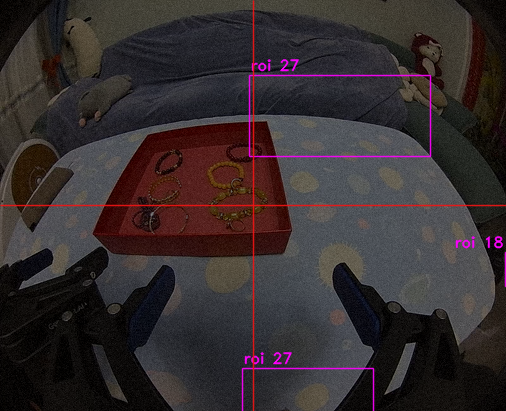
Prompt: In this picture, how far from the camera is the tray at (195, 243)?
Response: 0.201 metres

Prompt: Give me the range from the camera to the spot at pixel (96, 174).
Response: 0.345 metres

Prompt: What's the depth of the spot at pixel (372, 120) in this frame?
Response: 0.830 metres

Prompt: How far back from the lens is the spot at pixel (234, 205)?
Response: 0.273 metres

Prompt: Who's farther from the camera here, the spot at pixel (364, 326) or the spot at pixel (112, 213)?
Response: The spot at pixel (112, 213)

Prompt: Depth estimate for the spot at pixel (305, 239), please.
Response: 0.243 metres

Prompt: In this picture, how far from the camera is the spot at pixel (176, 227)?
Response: 0.253 metres

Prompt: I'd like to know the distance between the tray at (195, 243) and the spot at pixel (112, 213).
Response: 0.149 metres

